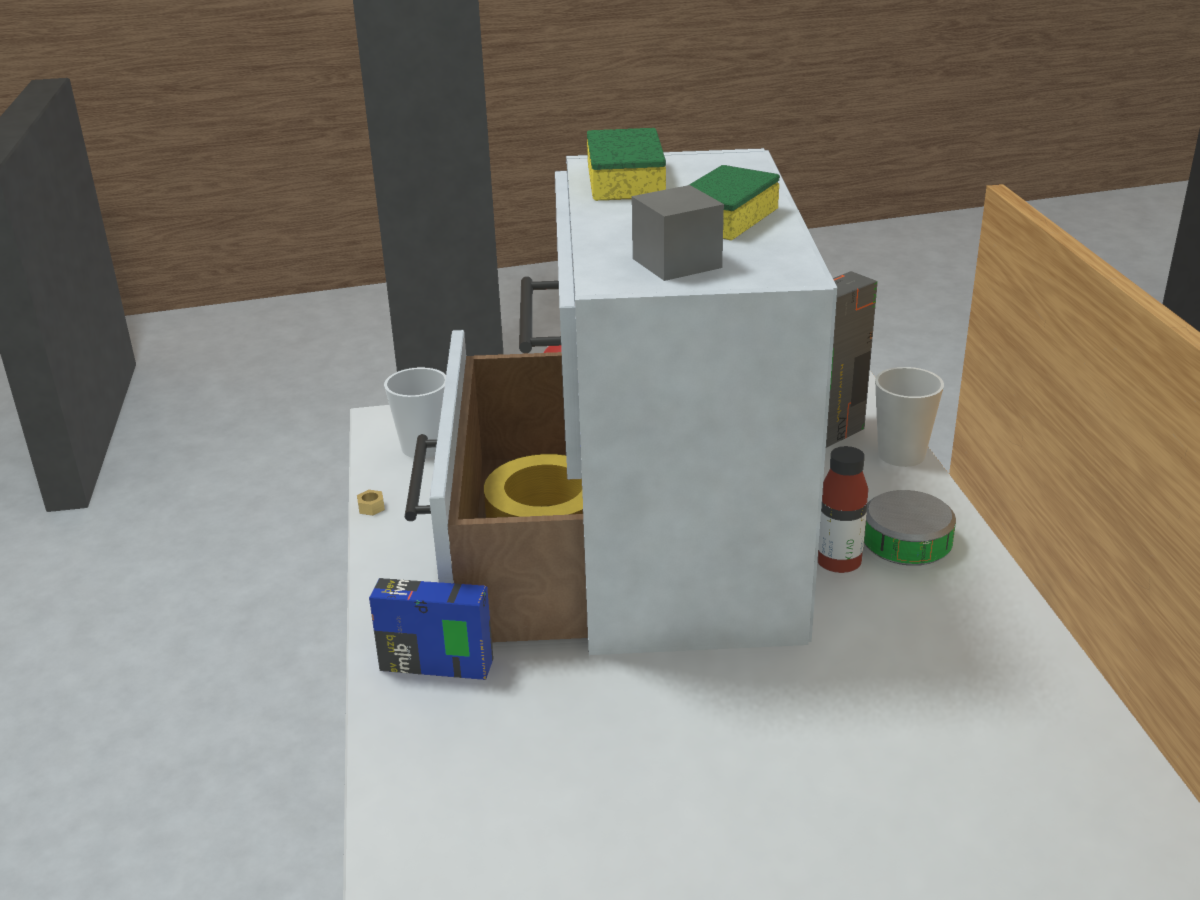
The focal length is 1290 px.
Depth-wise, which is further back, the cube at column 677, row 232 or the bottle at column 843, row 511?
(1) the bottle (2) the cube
1
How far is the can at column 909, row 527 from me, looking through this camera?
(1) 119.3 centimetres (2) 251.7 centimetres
1
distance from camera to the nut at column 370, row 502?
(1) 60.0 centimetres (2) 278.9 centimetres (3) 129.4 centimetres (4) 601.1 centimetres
3
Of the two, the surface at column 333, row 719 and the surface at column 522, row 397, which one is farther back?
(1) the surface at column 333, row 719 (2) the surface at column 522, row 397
1
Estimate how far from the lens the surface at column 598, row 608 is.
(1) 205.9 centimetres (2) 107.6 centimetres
2
